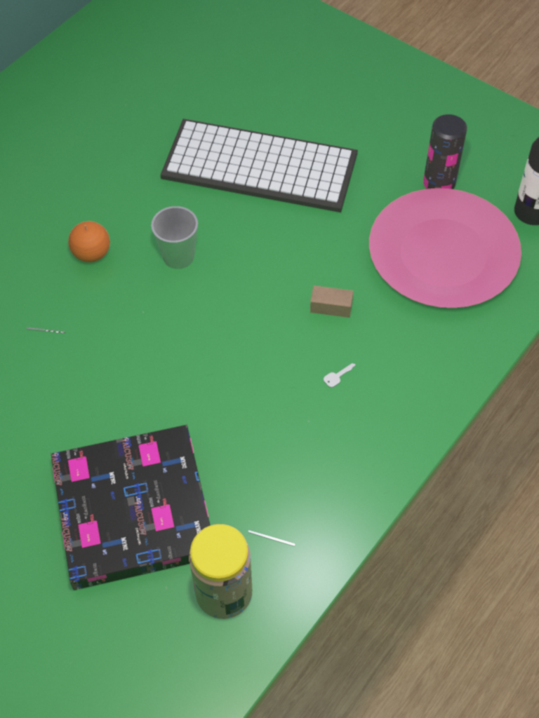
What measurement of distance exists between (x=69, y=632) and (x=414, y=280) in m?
0.72

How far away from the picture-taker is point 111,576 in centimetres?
138.8

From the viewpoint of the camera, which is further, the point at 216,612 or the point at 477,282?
the point at 477,282

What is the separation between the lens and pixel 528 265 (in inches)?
65.85

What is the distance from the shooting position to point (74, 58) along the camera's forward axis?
6.316 feet

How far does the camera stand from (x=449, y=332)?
5.274 feet

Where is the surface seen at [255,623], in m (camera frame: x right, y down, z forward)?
(-0.017, 0.336, 1.372)

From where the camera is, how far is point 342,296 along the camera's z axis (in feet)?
5.27

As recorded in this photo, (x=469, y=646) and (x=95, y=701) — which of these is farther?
(x=469, y=646)

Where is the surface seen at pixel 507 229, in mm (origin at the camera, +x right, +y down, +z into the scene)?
(371, -202, 1688)

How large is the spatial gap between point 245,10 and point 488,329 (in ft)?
2.62

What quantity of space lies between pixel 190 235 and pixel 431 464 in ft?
1.60

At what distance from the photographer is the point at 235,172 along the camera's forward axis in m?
1.76

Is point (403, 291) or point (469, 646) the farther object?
point (469, 646)

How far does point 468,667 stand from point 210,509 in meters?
1.02

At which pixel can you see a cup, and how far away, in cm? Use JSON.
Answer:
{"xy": [174, 230], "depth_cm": 167.1}

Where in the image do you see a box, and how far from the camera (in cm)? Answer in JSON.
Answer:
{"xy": [129, 505], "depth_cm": 142.8}

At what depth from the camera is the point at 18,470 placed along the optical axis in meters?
1.49

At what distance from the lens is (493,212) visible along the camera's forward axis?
1.71 m
